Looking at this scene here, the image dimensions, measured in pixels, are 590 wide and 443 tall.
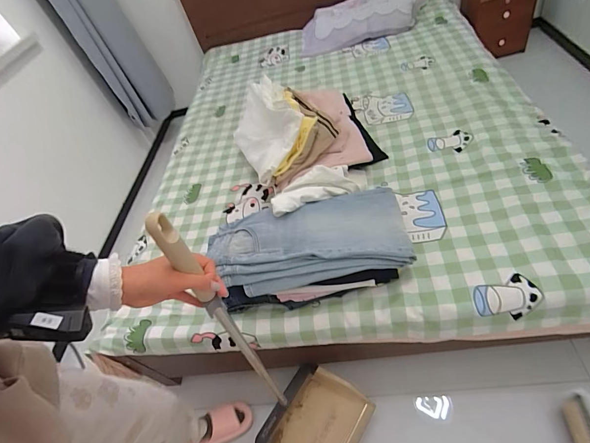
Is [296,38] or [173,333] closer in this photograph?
[173,333]

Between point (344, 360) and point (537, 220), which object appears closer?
point (537, 220)

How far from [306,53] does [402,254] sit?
5.628 ft

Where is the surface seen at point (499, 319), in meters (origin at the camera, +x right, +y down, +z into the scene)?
(0.488, 0.236, 0.761)

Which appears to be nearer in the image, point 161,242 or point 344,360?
point 161,242

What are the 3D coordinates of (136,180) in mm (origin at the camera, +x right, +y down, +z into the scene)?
(-1060, -268, 2314)

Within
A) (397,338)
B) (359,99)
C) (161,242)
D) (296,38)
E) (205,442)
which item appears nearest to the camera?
(161,242)

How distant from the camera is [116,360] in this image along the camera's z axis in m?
1.039

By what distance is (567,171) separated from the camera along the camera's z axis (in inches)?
37.66

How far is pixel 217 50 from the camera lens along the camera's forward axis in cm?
228.0

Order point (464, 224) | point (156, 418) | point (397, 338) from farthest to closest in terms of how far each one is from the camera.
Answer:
point (464, 224), point (397, 338), point (156, 418)

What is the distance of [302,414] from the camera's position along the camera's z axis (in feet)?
3.196

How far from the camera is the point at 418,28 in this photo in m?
1.914

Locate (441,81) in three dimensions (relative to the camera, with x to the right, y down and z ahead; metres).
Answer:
(0.647, -0.608, 1.482)

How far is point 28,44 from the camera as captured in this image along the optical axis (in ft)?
5.174

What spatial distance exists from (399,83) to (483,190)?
31.30 inches

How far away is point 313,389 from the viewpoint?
1.006 meters

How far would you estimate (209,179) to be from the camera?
137.4 centimetres

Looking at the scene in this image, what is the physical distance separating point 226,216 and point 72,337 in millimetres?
885

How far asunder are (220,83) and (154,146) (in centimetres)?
71.7

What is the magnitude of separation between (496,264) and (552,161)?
440mm

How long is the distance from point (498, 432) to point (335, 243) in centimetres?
77.1

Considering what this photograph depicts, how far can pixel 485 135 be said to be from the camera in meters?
1.141
